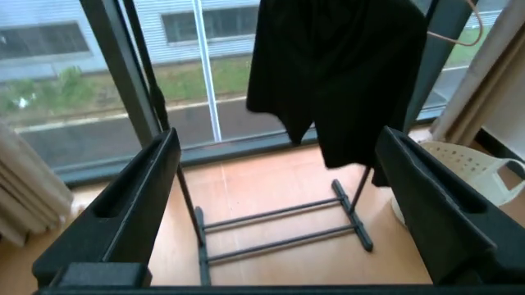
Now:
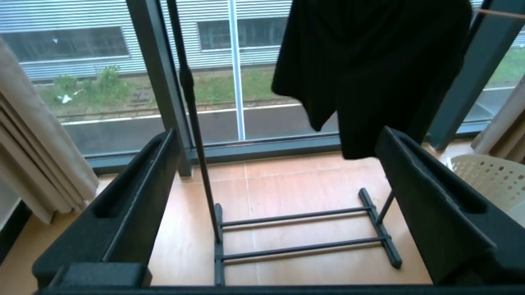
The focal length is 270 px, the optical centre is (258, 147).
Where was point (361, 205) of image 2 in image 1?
[334, 195]
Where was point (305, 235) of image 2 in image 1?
[284, 226]
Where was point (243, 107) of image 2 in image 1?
[215, 103]
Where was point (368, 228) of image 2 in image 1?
[342, 216]
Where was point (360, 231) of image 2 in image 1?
[335, 220]
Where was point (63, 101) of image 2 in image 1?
[20, 105]
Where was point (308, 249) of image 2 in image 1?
[287, 239]
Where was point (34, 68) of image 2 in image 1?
out of view
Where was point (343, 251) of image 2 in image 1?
[319, 238]
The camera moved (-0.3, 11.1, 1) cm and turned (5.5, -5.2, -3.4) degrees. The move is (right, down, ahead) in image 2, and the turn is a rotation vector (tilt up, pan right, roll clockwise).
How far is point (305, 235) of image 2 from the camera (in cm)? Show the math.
Same point in image 1: (284, 226)
Lens distortion: small
Corrected for the turn = (284, 226) rotated by (-5.5, 5.2, 3.4) degrees = (305, 258)
Parallax in y = 258 - 235 = 23 px
Pixels from centre = 258 - 147 = 111 px
Depth = (focal length · move down - pixels from centre · move ahead) / parallax = (270 · 11.1 - 111 · 1) / 23 = (2997 - 111) / 23 = 2886 / 23 = 125.5 cm
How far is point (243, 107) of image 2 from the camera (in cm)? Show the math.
Same point in image 1: (215, 103)
Lens distortion: small
Corrected for the turn = (215, 103) rotated by (-5.5, 5.2, 3.4) degrees = (242, 128)
Parallax in y = 128 - 107 = 21 px
Pixels from centre = 128 - 147 = -19 px
Depth = (focal length · move down - pixels from centre · move ahead) / parallax = (270 · 11.1 - (-19) · 1) / 21 = (2997 - (-19)) / 21 = 3016 / 21 = 143.6 cm
